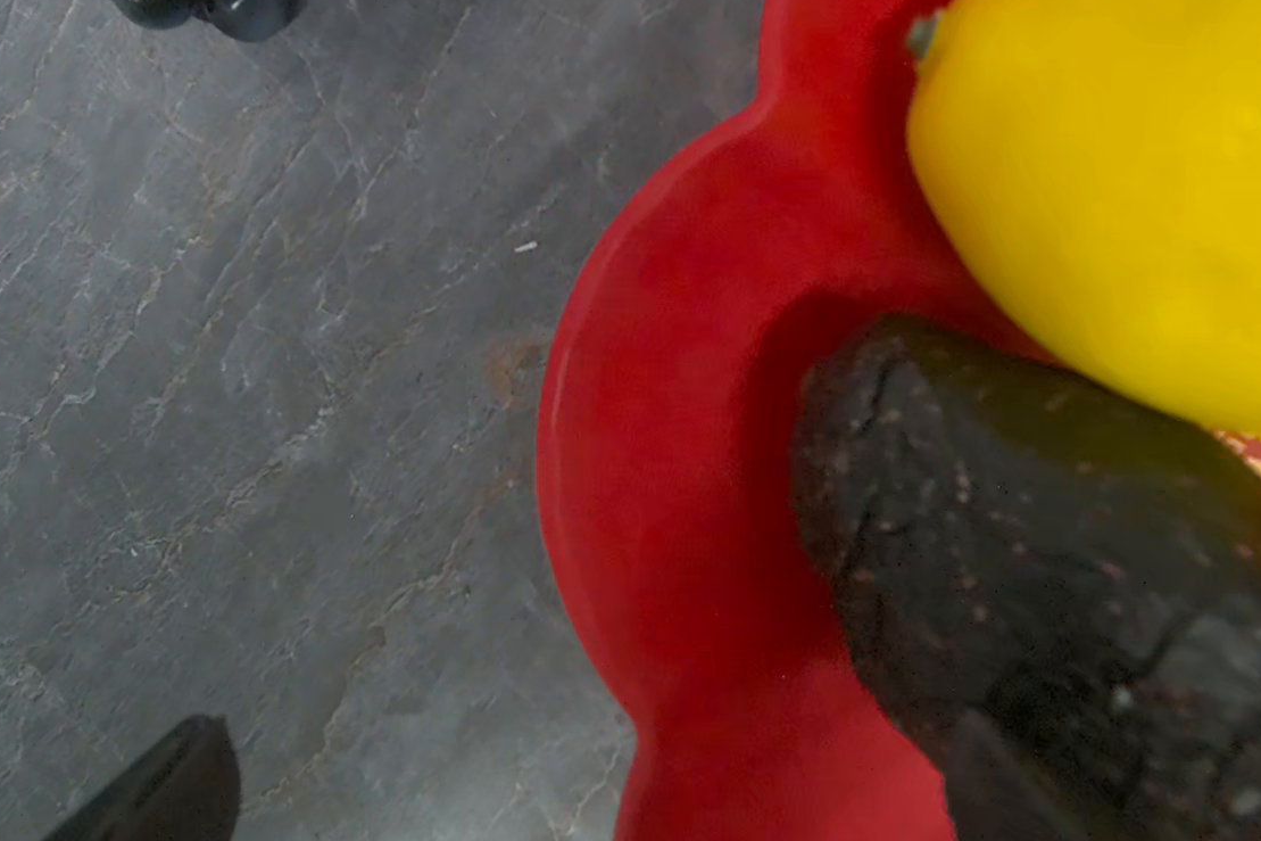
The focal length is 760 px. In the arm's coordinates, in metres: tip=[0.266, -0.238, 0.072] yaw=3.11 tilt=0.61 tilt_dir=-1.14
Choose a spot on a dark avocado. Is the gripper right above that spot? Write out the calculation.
Dark avocado: at (1080, 626)
Spot straight below the gripper: (630, 687)
Gap right in the picture ≈ 0.056 m
Gap up in the picture ≈ 0.016 m
Picture right, in the arm's axes = (cos(yaw), sin(yaw)) = (cos(3.11), sin(3.11)) = (-1.000, 0.032)
Picture up, in the arm's axes = (-sin(yaw), cos(yaw)) = (-0.032, -1.000)
Move = gap right × picture right + gap up × picture up = 0.056 × (-1.000, 0.032) + 0.016 × (-0.032, -1.000) = (-0.057, -0.014) m
New position = tip + move = (0.266, -0.238) + (-0.057, -0.014) = (0.209, -0.252) m
Length of the move = √((-0.057)² + (-0.014)²) = 0.059 m
Lined up (within 0.02 m)? 0.059 ≥ 0.02, so no
